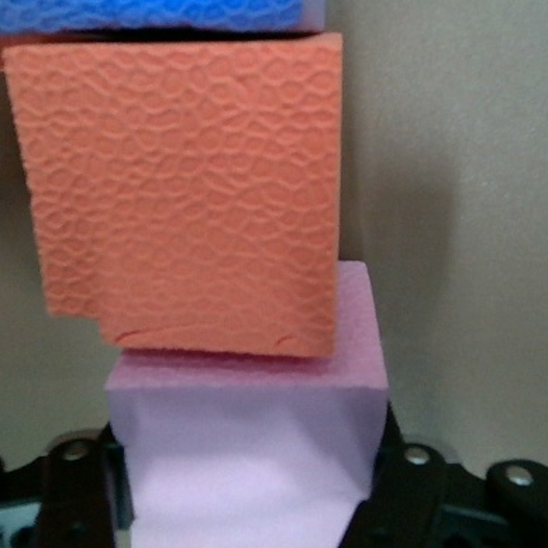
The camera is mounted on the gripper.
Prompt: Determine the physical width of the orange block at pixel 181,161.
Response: About 5.7 cm.

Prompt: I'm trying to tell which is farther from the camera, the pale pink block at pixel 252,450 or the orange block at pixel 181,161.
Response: The pale pink block.

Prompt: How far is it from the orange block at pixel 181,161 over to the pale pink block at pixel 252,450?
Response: About 6.6 cm.

